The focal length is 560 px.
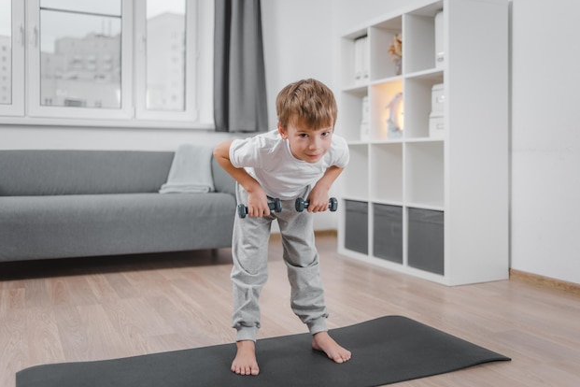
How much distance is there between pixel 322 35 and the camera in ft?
14.7

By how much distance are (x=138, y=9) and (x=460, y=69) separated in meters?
2.32

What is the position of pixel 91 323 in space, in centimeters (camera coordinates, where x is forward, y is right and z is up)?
(209, -74, -49)

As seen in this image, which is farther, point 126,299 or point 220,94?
point 220,94

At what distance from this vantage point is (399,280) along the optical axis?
287 cm

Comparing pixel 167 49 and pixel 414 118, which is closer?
pixel 414 118

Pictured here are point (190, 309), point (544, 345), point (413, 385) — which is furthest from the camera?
point (190, 309)

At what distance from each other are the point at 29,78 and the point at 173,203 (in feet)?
4.52

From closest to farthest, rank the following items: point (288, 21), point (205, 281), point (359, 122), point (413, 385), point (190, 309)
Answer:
point (413, 385)
point (190, 309)
point (205, 281)
point (359, 122)
point (288, 21)

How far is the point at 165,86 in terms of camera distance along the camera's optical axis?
13.4 ft

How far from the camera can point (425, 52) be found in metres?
3.15

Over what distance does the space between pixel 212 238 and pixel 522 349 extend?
191 centimetres

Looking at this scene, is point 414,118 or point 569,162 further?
point 414,118

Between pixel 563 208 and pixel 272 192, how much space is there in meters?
1.66

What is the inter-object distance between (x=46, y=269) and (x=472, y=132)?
244 cm

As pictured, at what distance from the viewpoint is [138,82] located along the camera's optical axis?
12.9ft

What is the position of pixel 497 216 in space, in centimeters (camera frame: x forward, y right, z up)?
(287, 106, -12)

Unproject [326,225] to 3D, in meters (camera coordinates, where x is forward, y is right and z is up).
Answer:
(4.55, 0.29, -0.26)

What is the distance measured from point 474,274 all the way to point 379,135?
1.04 m

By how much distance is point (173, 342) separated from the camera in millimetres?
1877

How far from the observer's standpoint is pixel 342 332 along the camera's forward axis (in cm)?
194

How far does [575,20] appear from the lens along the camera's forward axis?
257 cm

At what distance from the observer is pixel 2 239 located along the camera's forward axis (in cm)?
282
